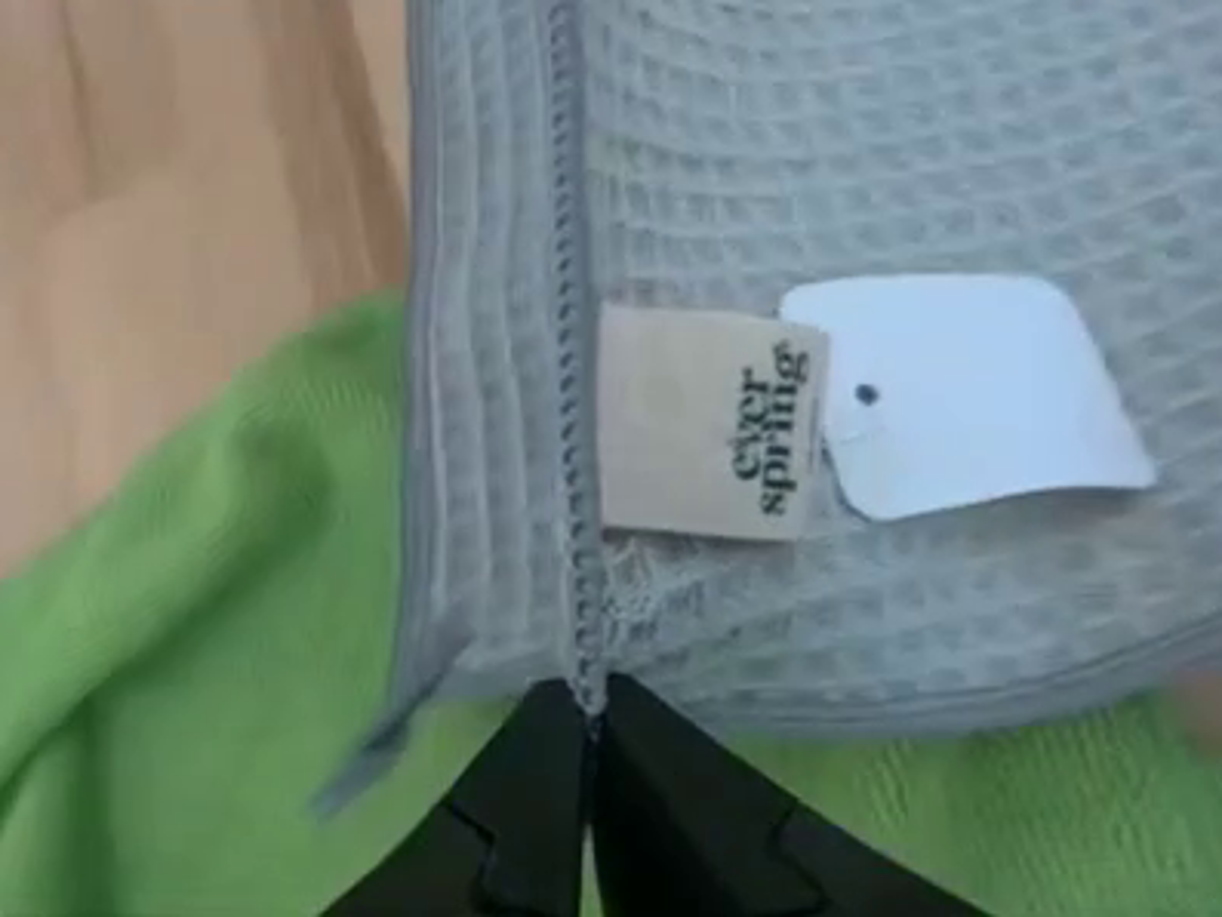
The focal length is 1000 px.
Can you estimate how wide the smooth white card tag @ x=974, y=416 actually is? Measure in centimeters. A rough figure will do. 4 cm
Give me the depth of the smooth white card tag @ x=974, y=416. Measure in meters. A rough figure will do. 0.14 m
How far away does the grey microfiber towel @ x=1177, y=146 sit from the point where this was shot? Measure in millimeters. 147 mm
